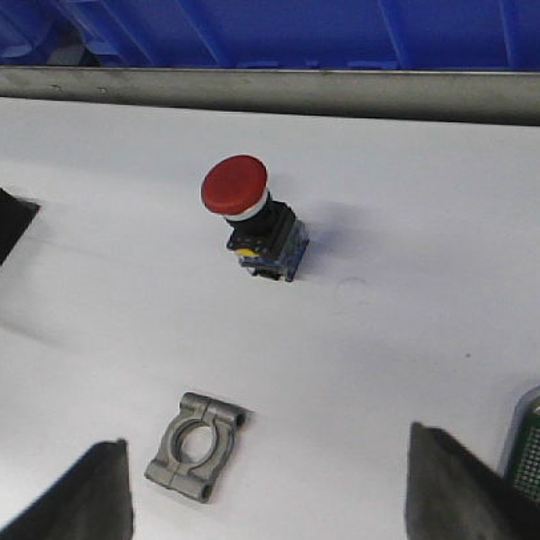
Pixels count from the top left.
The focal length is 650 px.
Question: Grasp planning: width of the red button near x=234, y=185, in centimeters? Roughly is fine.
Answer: About 4 cm, judging by the image.

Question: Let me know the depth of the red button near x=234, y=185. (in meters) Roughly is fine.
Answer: The camera is 0.35 m from the red button near x=234, y=185.

